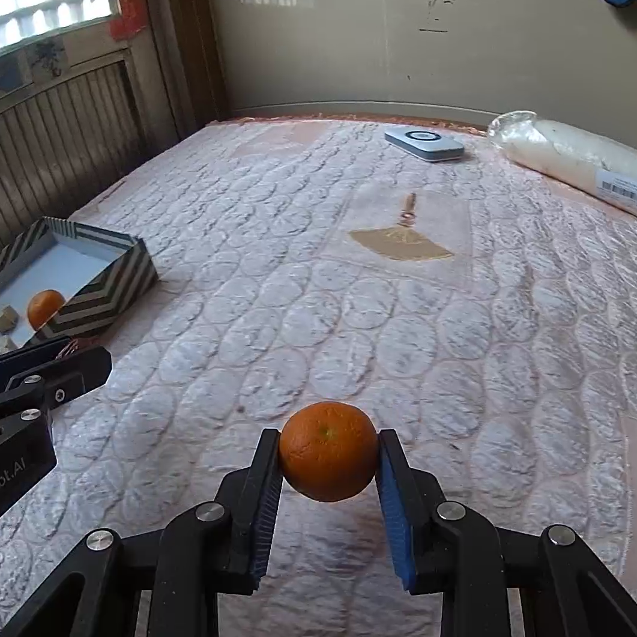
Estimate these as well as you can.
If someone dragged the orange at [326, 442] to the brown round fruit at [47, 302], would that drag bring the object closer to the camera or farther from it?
farther
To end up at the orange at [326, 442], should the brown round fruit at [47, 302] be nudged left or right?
right
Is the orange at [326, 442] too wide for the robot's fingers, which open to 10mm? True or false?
True
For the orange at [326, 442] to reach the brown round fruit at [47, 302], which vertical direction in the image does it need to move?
up
